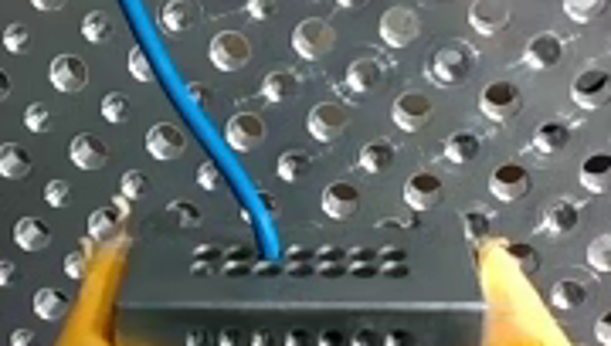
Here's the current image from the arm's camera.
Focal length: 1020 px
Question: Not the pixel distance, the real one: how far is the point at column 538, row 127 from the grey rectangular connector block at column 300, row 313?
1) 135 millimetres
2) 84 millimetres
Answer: 1

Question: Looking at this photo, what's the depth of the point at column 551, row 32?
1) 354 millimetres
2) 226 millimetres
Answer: 2

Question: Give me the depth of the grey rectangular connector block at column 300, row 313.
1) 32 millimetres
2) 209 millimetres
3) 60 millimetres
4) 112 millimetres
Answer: 4

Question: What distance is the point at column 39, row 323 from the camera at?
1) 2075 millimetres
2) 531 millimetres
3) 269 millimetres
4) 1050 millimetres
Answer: 3

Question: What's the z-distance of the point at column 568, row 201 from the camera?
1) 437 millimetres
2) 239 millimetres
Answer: 2

